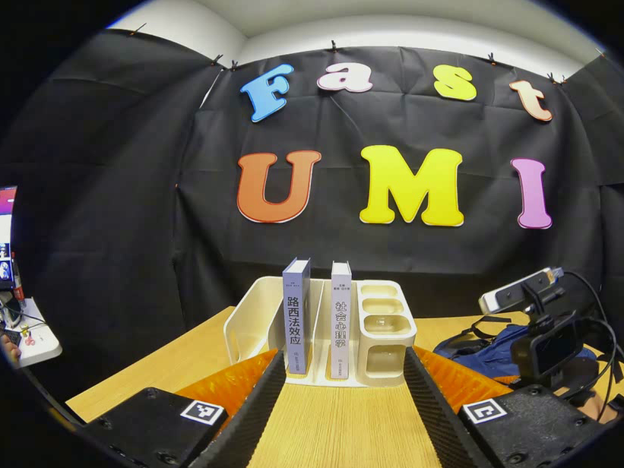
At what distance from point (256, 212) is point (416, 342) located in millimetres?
676

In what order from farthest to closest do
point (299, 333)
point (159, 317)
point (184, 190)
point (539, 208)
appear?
point (184, 190) > point (159, 317) > point (539, 208) > point (299, 333)

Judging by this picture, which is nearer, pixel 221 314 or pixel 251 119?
pixel 221 314

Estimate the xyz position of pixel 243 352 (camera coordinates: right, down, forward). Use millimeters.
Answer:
(-148, 263, 417)

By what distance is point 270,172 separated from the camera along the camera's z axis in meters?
0.821

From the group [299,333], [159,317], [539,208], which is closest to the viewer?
[299,333]

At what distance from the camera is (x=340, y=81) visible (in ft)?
2.659

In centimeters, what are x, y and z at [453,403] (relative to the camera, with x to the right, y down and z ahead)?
(5.6, 8.2, 6.3)

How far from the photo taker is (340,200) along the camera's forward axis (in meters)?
0.776

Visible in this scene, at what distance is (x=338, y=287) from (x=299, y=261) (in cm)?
13.9

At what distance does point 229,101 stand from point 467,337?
4.403 ft

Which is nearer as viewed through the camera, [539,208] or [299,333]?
[299,333]

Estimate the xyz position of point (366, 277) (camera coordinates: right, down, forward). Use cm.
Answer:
(16.8, 15.3, 71.7)

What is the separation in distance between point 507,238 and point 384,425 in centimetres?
70.3

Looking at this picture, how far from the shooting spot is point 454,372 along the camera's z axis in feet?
0.292

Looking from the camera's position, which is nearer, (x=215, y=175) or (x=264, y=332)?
(x=264, y=332)

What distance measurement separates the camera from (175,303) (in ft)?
2.646

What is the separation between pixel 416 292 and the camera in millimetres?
687

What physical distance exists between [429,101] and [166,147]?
3.442ft

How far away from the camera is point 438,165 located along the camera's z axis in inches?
27.66

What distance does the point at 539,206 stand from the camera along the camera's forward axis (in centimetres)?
52.5

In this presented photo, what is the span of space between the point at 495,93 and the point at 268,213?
1083 millimetres

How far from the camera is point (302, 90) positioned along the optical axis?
32.89 inches
